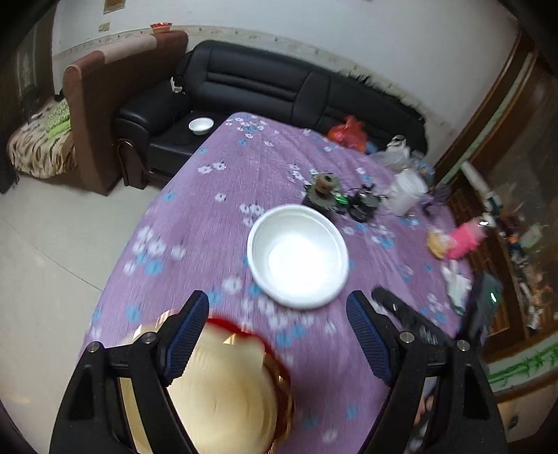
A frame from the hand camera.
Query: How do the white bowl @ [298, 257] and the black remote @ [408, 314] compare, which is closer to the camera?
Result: The black remote.
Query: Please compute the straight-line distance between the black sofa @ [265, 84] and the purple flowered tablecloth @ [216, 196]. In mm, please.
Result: Approx. 1149 mm.
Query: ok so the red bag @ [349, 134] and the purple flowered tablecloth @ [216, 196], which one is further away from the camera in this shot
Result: The red bag.
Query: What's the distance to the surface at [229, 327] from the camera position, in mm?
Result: Approx. 217 mm.
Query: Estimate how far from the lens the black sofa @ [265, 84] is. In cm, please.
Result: Approx. 110.9 cm.
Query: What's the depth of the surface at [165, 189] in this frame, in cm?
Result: Approx. 34.8 cm.
